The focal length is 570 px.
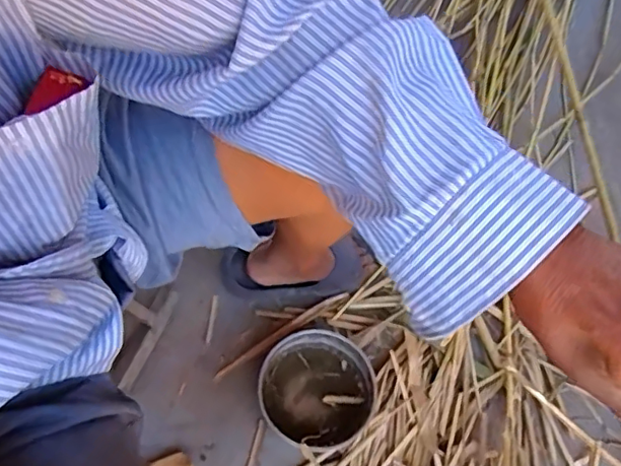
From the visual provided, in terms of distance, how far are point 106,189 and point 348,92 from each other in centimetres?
25.5

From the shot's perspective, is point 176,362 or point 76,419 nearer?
point 76,419

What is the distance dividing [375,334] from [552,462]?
1.015ft

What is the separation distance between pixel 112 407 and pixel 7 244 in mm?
195

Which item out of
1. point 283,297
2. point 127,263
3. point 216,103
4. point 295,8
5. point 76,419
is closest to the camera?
point 295,8

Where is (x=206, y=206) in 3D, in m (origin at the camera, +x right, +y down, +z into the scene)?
(-0.093, -0.023, 0.509)

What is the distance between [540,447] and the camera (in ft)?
2.71

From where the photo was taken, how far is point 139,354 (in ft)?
2.71

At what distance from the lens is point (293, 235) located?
2.108ft

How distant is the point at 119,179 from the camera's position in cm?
48.9

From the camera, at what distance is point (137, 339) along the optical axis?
32.60 inches

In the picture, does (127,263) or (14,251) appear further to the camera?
(127,263)

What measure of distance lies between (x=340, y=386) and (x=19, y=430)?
1.658ft

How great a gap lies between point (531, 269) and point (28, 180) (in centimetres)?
28.0

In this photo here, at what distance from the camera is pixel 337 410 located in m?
0.82

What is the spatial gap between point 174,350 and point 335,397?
0.831 feet

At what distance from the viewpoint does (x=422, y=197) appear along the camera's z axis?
316 mm

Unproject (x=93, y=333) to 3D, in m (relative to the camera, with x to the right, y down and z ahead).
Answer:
(-0.163, 0.076, 0.430)

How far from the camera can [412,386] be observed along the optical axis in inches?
33.40

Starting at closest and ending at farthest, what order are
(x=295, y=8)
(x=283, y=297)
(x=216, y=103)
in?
(x=295, y=8), (x=216, y=103), (x=283, y=297)

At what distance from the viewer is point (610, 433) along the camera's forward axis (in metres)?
0.85

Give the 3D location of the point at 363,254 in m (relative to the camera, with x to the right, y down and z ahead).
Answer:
(0.088, 0.035, 0.946)

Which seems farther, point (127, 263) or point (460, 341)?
point (460, 341)
